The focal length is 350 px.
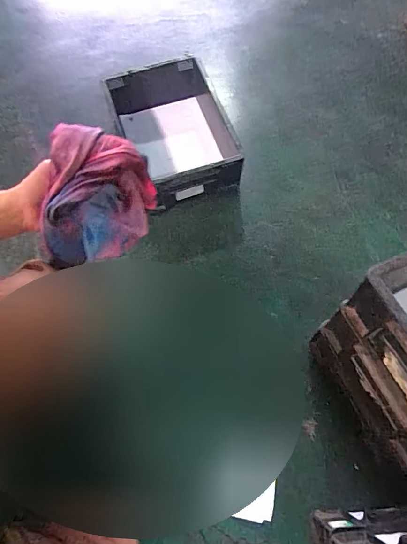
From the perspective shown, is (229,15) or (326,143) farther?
(229,15)

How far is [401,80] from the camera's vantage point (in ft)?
3.170

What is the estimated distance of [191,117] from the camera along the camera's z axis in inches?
36.46

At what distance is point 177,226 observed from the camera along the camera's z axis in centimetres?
80.5

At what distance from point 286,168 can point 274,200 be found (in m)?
0.091

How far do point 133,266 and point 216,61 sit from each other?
2.267 feet

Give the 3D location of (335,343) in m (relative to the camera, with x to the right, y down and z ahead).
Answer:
(0.231, 0.125, 0.617)

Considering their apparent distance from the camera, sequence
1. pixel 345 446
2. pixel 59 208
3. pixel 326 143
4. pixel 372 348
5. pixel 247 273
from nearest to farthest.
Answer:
pixel 59 208 < pixel 372 348 < pixel 345 446 < pixel 247 273 < pixel 326 143

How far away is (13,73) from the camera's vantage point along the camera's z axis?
99.4 cm

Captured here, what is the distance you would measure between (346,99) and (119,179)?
764 millimetres

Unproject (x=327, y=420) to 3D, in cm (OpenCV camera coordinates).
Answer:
(22.6, 27.0, 64.2)

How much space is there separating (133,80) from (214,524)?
95.8cm

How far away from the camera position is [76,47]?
103.6 centimetres

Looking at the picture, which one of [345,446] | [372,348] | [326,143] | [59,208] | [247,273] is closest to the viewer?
[59,208]

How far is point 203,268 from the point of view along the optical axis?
0.789 metres

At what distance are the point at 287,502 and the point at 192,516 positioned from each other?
0.548 feet

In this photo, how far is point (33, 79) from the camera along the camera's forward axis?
3.305ft

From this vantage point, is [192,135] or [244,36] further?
[244,36]

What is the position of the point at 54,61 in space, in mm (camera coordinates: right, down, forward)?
(-431, -608, 1016)

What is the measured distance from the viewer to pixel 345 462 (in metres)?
0.610

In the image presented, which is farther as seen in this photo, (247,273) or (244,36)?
(244,36)

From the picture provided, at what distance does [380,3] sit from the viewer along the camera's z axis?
3.596 feet

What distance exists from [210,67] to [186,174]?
20.32 inches
